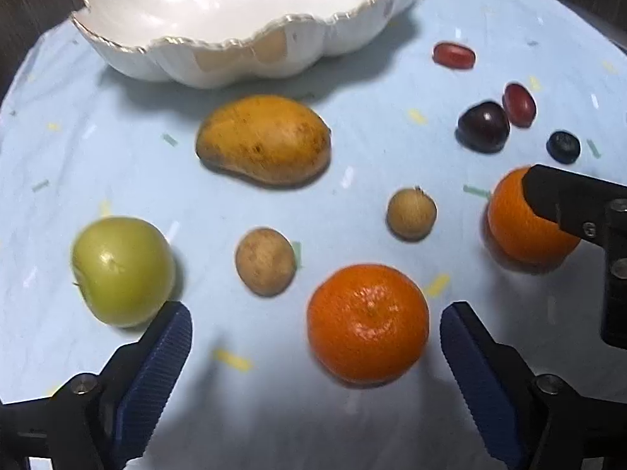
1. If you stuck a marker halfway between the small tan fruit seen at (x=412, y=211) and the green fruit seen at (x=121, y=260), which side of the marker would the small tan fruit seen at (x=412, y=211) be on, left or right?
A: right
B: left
A
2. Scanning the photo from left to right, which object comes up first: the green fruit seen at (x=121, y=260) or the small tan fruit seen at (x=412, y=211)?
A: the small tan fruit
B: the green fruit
B
